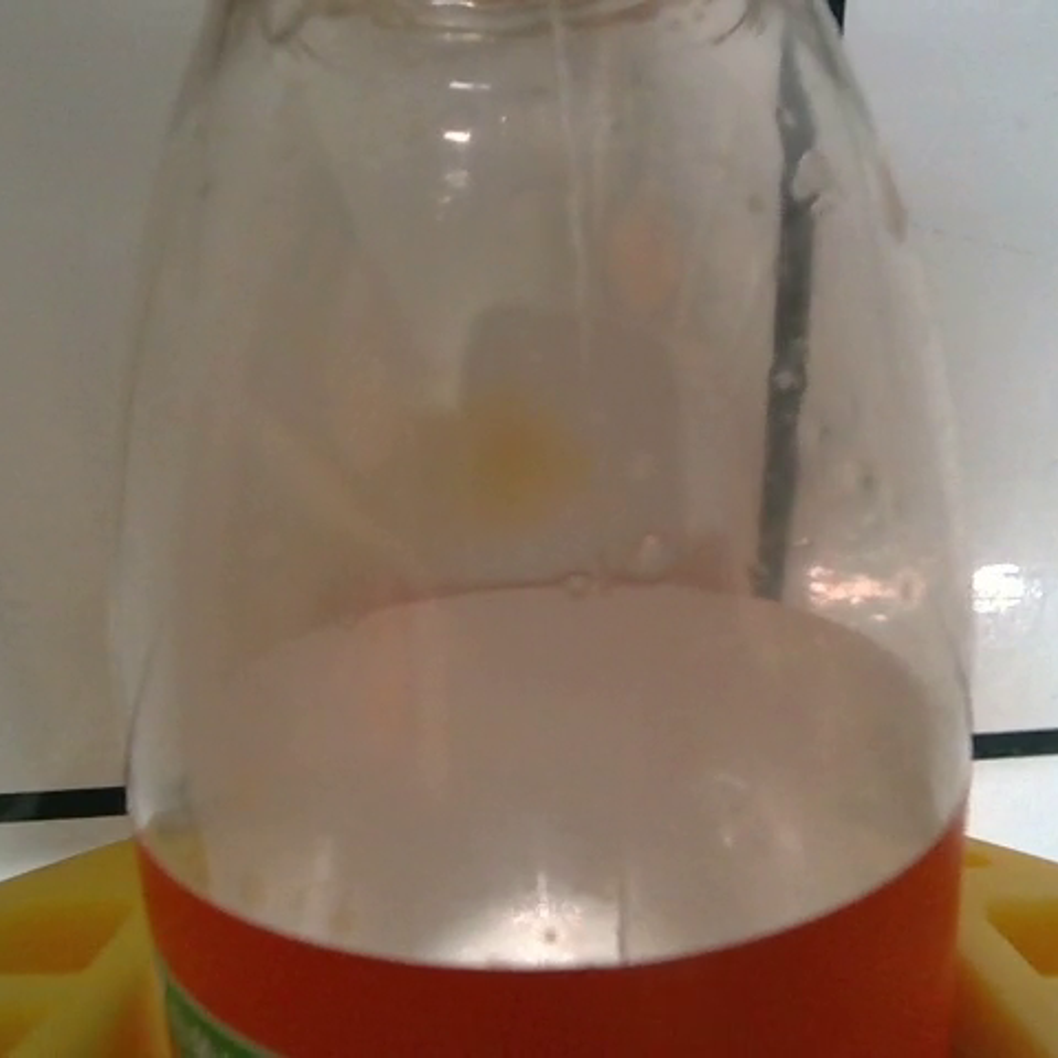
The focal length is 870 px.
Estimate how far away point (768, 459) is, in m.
0.092
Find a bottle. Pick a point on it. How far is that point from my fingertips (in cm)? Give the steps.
Where the fingertips would meet: pixel (564, 851), depth ~ 9.4 cm
Bottle: pixel (435, 516), depth ~ 9.0 cm
Forward = object depth - fingertip depth = 9.0 - 9.4 = -0.4 cm
Right of the fingertips ~ -1.3 cm
Down from the fingertips ~ -3.6 cm
Total distance = sqrt(forward**2 + right**2 + down**2) = sqrt((-0.4)**2 + (-1.3)**2 + (-3.6)**2) = 3.8 cm
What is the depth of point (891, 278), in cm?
8.7
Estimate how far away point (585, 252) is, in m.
0.084
